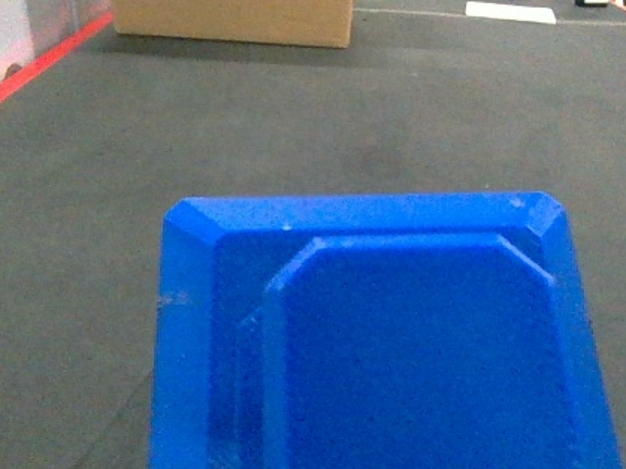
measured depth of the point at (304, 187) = 67.3 cm
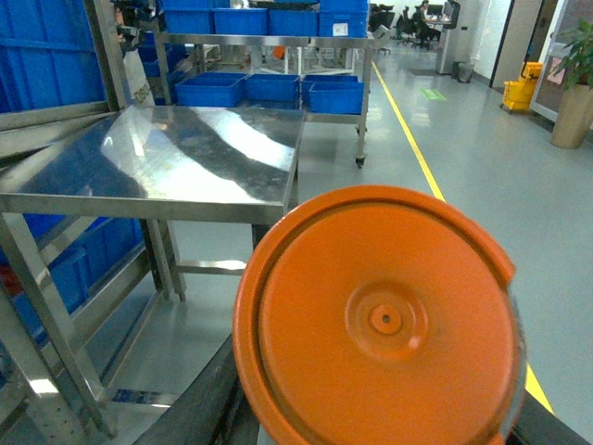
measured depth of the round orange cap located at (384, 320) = 6.6 cm
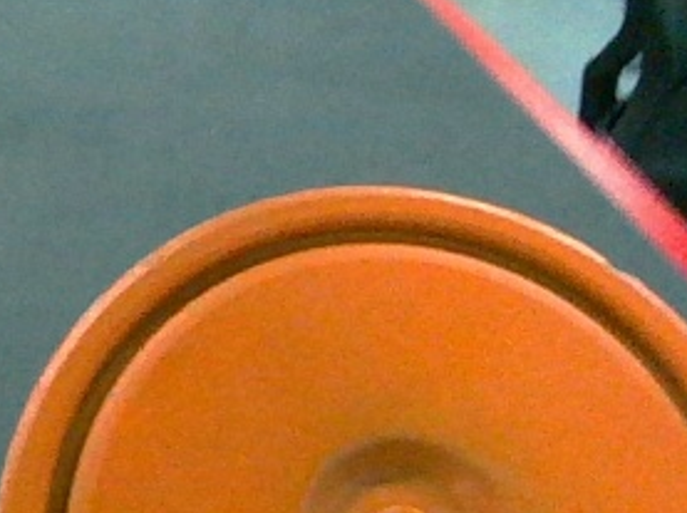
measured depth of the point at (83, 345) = 6.5 cm
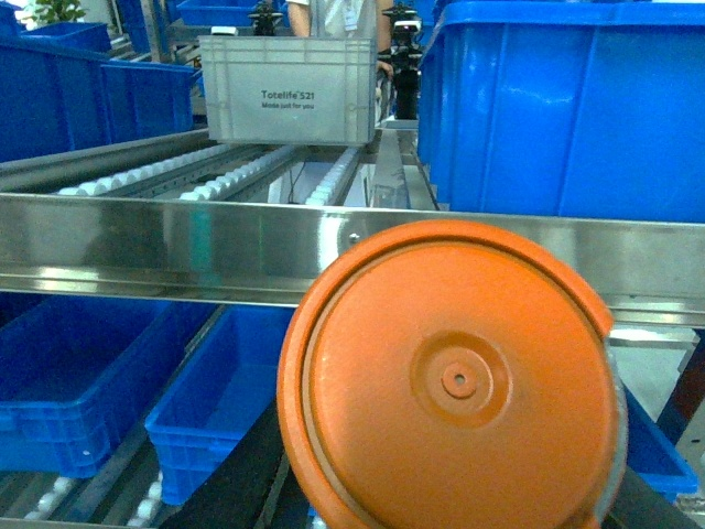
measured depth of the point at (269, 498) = 6.4 cm
